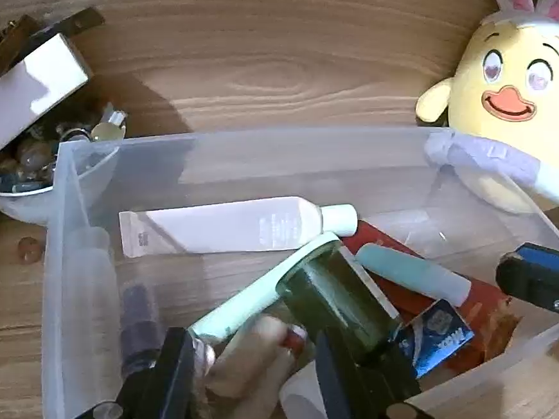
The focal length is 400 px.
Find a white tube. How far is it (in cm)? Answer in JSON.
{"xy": [265, 225], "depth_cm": 23.6}
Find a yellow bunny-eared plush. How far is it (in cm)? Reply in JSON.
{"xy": [529, 82], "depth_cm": 23.2}
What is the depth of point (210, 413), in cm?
15.8
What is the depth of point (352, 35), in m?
0.292
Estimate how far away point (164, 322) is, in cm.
20.1
